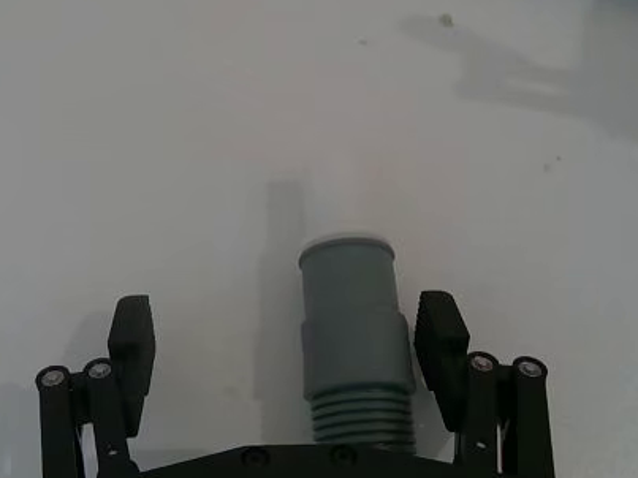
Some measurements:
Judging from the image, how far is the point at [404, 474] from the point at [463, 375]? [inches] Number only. 1.8
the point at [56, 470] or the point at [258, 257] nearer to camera point at [56, 470]
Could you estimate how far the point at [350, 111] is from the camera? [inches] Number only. 8.6
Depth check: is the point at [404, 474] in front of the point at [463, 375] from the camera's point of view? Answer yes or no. Yes
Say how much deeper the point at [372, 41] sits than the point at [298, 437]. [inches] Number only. 2.4
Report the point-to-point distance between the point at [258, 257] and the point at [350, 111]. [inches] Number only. 2.5
